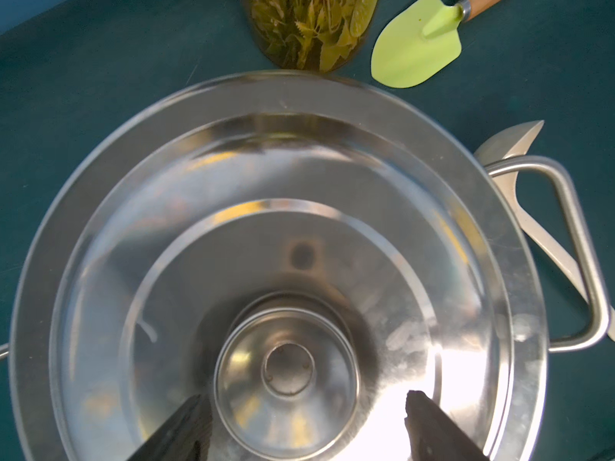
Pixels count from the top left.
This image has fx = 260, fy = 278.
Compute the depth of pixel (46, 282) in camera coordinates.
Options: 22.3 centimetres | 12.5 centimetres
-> 12.5 centimetres
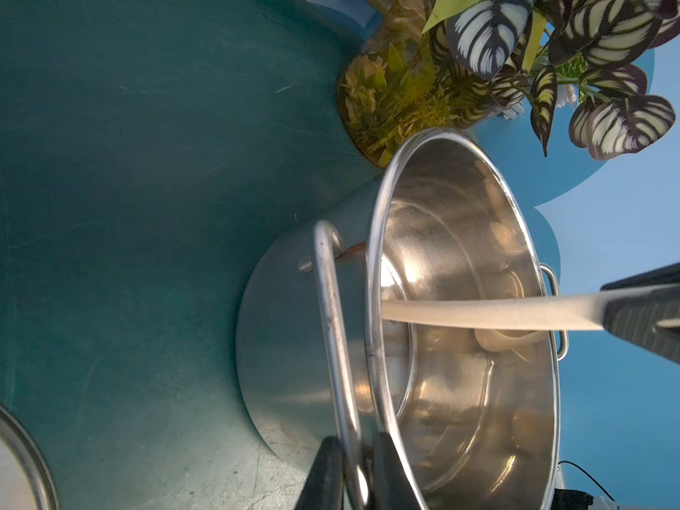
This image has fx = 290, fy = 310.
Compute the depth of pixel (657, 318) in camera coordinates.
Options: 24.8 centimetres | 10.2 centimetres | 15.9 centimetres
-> 10.2 centimetres
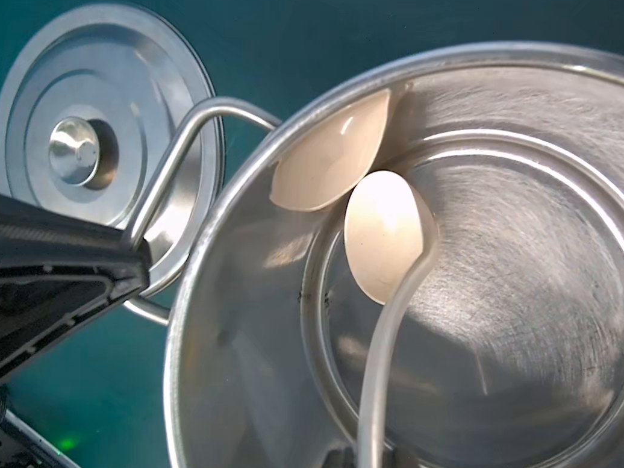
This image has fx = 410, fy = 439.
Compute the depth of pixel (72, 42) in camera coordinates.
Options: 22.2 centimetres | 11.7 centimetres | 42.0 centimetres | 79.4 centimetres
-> 42.0 centimetres
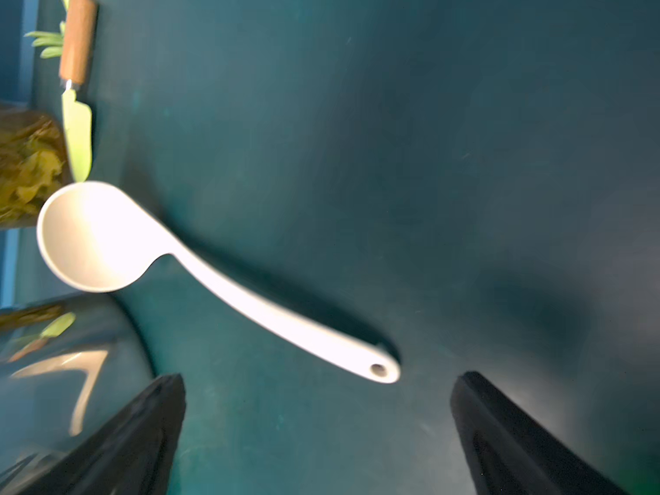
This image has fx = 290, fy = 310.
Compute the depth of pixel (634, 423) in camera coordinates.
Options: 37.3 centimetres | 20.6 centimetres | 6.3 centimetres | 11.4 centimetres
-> 11.4 centimetres
